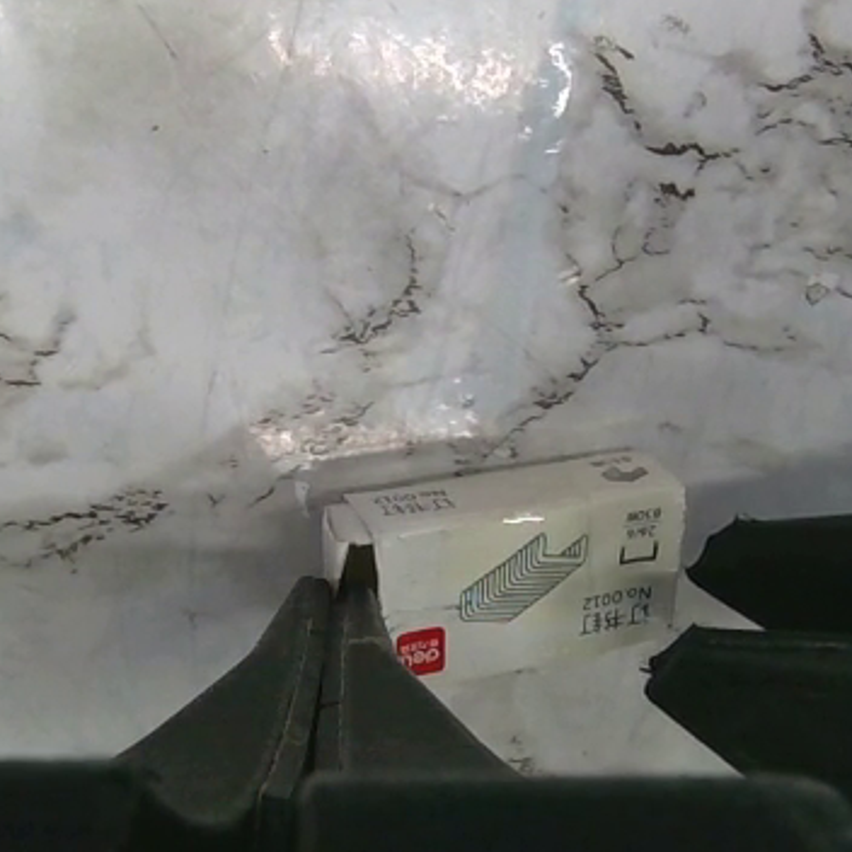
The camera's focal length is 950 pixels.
To be level with the box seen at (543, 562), the gripper must still advance 6 millimetres.
Compared with the fingertips, the box sits off to the side by 33 millimetres right.
